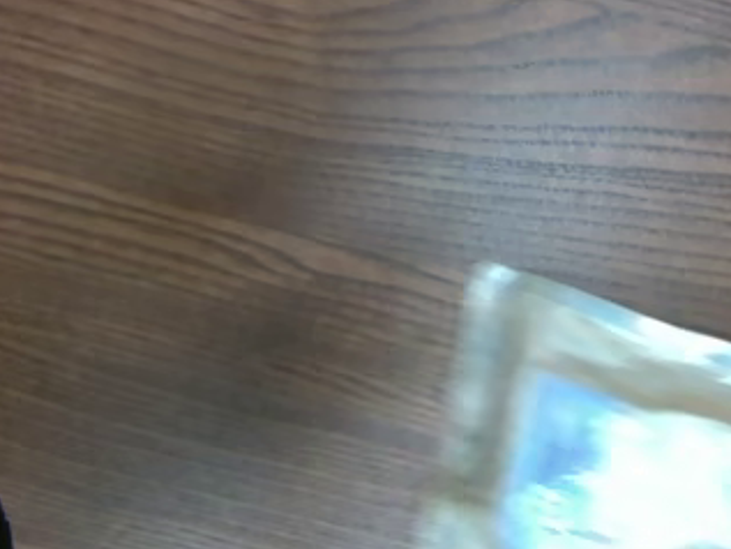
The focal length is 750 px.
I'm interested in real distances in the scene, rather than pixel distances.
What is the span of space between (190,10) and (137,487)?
206 millimetres

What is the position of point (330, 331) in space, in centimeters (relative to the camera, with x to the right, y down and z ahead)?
(-1.5, 2.4, 32.4)

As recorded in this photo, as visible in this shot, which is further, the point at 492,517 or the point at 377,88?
the point at 492,517

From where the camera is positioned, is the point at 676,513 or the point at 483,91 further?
the point at 676,513

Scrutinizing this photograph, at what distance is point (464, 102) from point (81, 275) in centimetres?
17.7

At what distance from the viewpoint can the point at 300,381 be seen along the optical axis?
0.326 meters

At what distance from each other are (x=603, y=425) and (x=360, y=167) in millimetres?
155

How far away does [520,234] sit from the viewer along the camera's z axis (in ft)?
1.040

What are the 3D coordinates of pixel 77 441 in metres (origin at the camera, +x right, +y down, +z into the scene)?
(-0.126, 0.073, 0.332)

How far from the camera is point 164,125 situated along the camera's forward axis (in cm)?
31.4

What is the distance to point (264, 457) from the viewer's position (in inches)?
13.03

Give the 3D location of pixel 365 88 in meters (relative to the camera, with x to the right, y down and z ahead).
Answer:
(0.000, -0.077, 0.311)

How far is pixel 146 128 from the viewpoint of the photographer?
1.032 ft

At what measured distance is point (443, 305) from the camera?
0.321 m

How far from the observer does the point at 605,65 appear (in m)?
0.308

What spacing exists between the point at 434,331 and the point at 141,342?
126 millimetres

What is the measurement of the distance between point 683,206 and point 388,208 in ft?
0.414

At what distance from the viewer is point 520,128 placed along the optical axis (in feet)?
1.022

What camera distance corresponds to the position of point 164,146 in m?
0.315

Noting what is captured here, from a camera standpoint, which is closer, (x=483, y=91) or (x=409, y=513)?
(x=483, y=91)

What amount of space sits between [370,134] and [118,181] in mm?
107
